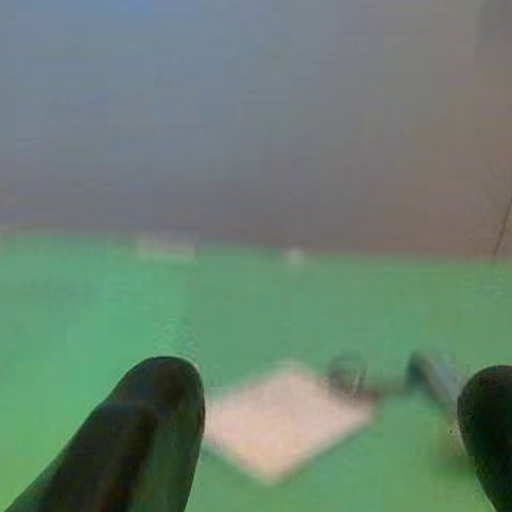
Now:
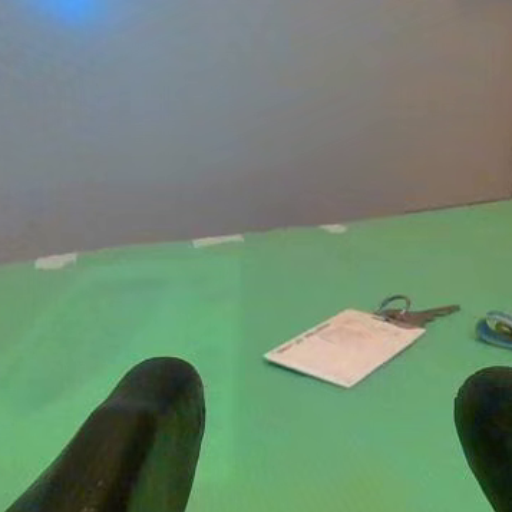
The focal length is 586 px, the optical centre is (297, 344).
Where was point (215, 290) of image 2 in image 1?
[141, 308]
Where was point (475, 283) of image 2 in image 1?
[441, 355]
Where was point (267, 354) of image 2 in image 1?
hidden
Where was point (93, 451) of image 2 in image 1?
on the gripper
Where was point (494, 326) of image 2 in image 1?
hidden
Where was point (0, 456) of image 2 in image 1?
out of view
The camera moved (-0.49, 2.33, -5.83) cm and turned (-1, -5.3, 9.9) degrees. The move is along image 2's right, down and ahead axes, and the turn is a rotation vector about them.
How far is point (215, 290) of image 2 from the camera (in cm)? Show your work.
Match in image 1: (141, 308)
Lens distortion: small
Corrected for the turn = (141, 308) rotated by (1, 5.3, -9.9) degrees = (193, 321)
Shift in y = 321 − 290 = 31 px
Pixels from centre = 321 − 344 = -23 px
Depth = (focal length × move down − pixels from centre × move ahead) ÷ shift = (586 × 2.33 − (-23) × (-5.83)) ÷ 31 = (1365.38 − 134.09) ÷ 31 = 1231.29 ÷ 31 = 39.7 cm
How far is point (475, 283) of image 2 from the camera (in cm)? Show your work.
Match in image 1: (441, 355)
Lens distortion: small
Corrected for the turn = (441, 355) rotated by (1, 5.3, -9.9) degrees = (499, 315)
Shift in y = 315 − 283 = 32 px
Pixels from centre = 315 − 344 = -29 px
Depth = (focal length × move down − pixels from centre × move ahead) ÷ shift = (586 × 2.33 − (-29) × (-5.83)) ÷ 32 = (1365.38 − 169.07) ÷ 32 = 1196.31 ÷ 32 = 37.4 cm
